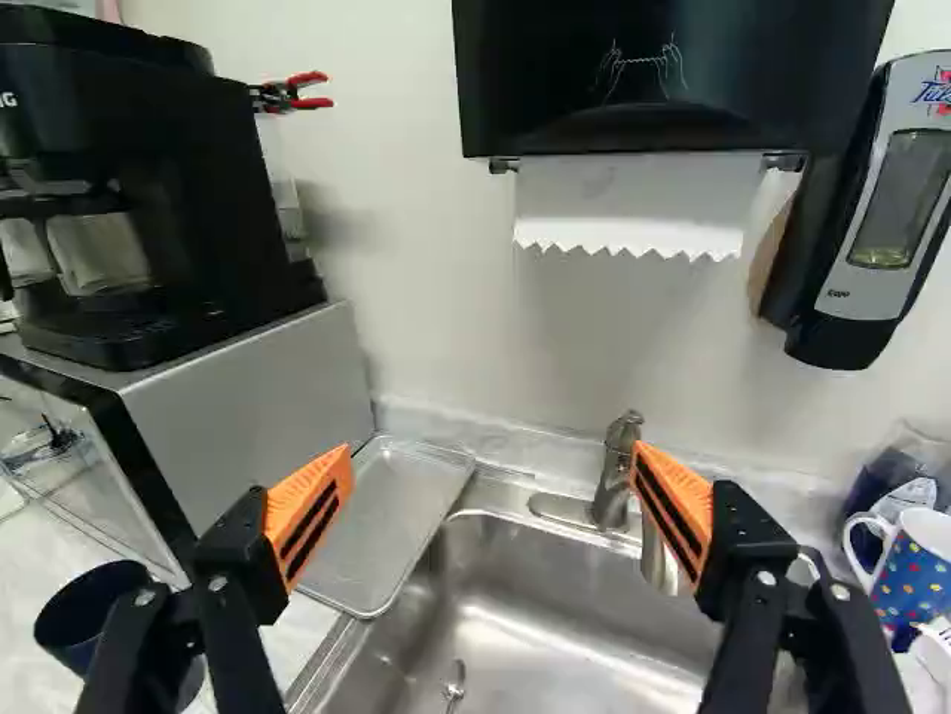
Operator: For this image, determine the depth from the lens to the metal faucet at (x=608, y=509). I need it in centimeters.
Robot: 53 centimetres
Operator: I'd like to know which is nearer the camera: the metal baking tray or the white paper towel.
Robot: the white paper towel
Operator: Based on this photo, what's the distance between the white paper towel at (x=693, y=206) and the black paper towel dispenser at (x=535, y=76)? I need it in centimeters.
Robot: 16 centimetres
